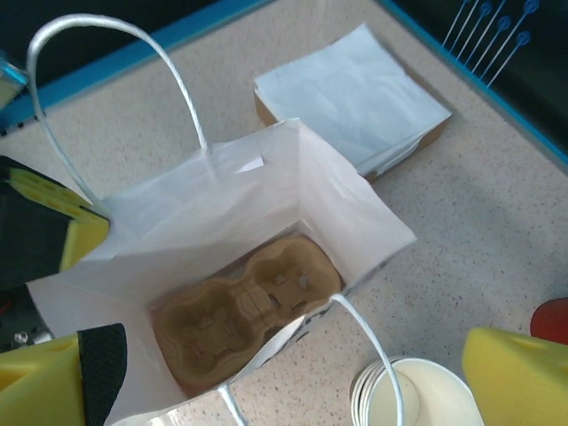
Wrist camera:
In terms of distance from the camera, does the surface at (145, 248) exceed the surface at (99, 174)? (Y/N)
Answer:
N
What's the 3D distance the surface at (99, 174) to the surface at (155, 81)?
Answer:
approximately 19.2 cm
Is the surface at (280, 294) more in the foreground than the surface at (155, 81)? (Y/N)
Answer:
Y
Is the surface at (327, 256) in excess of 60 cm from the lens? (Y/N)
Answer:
N
